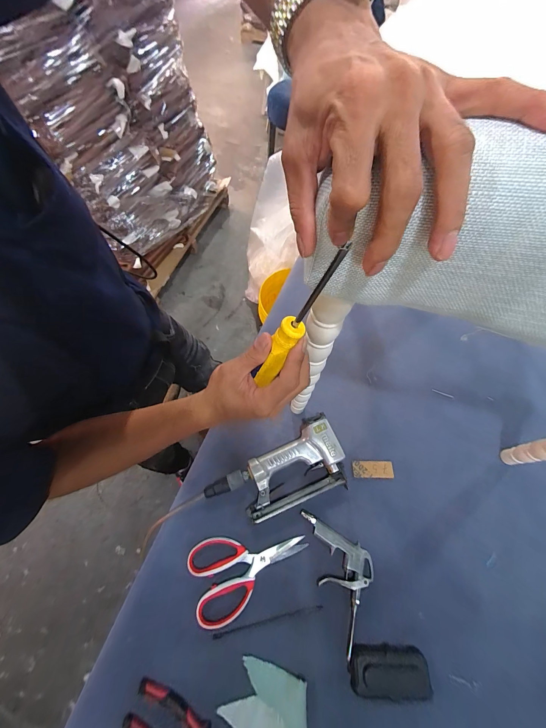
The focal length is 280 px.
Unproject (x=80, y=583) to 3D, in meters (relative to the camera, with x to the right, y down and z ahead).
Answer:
(-0.676, 0.767, 0.991)

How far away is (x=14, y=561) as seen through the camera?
1.020 meters

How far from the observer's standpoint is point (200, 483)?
1.696 feet

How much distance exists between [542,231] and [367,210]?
0.096 meters

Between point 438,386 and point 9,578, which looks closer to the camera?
point 438,386

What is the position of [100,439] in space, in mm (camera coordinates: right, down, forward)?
(-204, 89, 336)

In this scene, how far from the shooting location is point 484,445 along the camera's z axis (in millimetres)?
563

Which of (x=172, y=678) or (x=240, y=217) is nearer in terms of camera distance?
(x=172, y=678)

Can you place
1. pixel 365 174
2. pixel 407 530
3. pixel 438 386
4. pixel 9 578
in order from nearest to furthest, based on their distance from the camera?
pixel 365 174 < pixel 407 530 < pixel 438 386 < pixel 9 578

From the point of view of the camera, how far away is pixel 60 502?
45.69 inches

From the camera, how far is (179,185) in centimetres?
154.8

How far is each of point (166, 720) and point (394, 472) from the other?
1.535ft

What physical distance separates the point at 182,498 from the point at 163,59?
1828mm

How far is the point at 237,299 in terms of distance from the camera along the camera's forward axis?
1.672 meters

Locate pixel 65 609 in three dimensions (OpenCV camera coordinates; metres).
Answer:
(-0.687, 0.813, 0.937)

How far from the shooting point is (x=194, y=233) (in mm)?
1745

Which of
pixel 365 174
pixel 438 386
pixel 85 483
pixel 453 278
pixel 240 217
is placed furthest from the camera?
pixel 240 217

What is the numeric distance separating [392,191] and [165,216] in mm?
1701

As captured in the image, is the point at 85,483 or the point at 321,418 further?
the point at 321,418

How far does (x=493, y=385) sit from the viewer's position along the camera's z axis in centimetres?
62.9

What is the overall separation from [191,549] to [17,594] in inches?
39.99

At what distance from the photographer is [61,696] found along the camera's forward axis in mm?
742

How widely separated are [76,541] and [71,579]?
12.1 cm
